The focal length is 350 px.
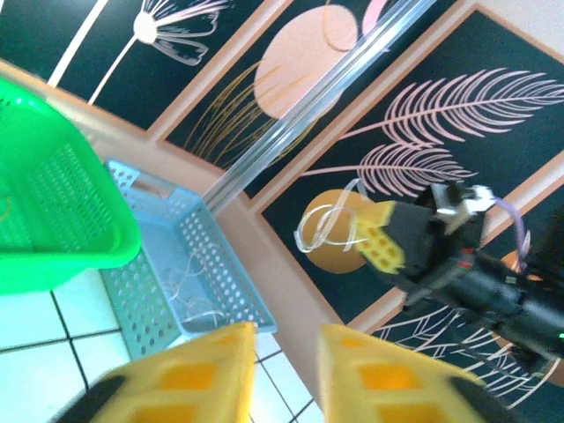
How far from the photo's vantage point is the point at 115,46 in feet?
1.497

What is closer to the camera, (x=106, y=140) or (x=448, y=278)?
(x=448, y=278)

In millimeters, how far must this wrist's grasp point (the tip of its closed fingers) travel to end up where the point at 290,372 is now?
589

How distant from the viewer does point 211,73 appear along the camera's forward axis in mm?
582

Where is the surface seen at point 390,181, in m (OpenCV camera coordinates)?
(0.223, -0.065, 0.703)

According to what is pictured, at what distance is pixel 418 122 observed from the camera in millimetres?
697

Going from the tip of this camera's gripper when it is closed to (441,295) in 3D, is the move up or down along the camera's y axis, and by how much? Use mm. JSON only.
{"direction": "down", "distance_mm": 36}

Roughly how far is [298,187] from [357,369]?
722 mm

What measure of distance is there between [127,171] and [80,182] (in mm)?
104

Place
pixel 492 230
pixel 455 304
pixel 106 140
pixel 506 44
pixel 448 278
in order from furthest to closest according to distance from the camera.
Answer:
1. pixel 506 44
2. pixel 492 230
3. pixel 106 140
4. pixel 455 304
5. pixel 448 278

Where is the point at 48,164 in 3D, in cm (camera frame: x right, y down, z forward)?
(-28.7, -6.1, 42.7)

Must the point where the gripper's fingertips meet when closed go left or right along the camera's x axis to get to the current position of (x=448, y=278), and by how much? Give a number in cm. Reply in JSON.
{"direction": "right", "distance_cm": 13.1}

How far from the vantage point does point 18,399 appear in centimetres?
27.7

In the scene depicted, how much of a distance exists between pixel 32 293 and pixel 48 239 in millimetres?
73

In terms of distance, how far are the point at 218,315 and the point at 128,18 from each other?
442mm

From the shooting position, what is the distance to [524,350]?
292 mm

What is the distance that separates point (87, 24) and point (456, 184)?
463 millimetres

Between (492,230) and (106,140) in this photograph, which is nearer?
(106,140)

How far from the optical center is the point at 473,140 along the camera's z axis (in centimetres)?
65.0

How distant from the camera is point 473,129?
65.3 cm

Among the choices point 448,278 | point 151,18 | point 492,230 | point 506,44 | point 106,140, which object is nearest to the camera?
point 448,278

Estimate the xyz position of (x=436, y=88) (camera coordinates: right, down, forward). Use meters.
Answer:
(0.312, -0.250, 0.692)

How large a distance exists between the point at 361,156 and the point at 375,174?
0.163 feet

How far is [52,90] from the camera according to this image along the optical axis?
0.452 metres

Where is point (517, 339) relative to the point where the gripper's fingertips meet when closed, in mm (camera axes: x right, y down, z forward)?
(196, 71, 192)

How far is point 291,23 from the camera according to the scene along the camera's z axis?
59.7 centimetres

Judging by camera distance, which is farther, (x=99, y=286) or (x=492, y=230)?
(x=492, y=230)
